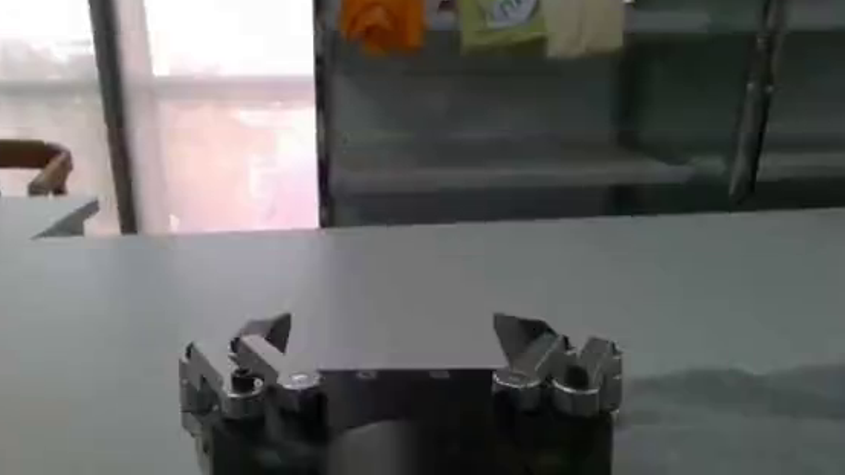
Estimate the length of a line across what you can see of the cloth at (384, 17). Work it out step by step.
Actual size ≈ 18.2 cm
Edges: (339, 17), (424, 17)
Size in pixels = 424 − 339 = 85 px
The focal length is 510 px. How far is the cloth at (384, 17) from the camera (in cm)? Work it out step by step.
Distance from the camera = focal length × actual size ÷ size in pixels = 510 × 18.2 ÷ 85 = 109.2 cm
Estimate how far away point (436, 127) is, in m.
1.546
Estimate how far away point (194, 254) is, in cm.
56.1
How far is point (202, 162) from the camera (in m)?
1.750
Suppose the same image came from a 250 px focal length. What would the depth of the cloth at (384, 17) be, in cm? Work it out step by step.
Distance from the camera = focal length × actual size ÷ size in pixels = 250 × 18.2 ÷ 85 = 53.5 cm
